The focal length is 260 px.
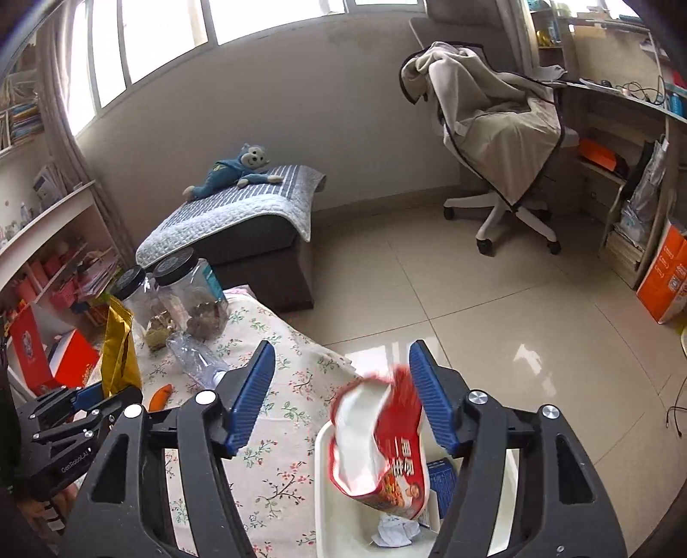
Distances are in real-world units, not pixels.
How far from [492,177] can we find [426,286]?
0.408 metres

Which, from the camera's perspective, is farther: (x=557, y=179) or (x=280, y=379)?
(x=557, y=179)

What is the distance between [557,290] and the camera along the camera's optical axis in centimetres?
67.6

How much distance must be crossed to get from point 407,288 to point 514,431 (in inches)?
31.64

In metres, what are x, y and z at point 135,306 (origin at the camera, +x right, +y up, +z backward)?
(-0.397, -0.048, -0.388)

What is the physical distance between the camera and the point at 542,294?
0.683 metres

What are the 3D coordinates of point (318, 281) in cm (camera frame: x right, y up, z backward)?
(-9.3, -0.2, -97.0)

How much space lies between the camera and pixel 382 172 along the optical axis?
1.204 m

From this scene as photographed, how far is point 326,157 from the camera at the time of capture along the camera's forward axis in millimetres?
1134

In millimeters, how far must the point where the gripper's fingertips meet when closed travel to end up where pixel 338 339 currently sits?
625

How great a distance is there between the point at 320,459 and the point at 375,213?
3.954ft

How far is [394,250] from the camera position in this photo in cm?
102.8

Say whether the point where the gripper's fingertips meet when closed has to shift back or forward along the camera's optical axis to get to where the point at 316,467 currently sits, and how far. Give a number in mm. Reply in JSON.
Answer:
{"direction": "forward", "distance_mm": 116}

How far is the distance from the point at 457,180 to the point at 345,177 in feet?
1.975

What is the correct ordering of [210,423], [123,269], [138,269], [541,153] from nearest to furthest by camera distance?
[210,423] → [138,269] → [541,153] → [123,269]

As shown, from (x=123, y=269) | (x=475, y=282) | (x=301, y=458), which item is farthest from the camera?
(x=123, y=269)

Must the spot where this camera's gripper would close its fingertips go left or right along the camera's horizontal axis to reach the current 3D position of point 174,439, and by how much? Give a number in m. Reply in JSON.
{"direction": "left", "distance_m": 0.057}

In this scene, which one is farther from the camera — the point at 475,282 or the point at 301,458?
the point at 475,282

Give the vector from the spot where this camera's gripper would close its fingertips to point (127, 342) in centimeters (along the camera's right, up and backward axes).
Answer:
(-15.1, -0.6, -0.5)

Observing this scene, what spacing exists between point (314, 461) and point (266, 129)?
1.206 meters

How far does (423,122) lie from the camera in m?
1.065

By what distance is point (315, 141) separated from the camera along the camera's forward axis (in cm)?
108.2

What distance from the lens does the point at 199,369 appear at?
0.341m

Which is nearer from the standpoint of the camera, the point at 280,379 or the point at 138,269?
the point at 280,379

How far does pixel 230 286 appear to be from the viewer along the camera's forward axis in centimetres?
75.8

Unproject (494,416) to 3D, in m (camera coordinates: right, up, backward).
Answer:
(0.047, -0.042, -0.065)

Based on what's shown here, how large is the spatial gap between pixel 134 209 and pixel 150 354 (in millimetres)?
1125
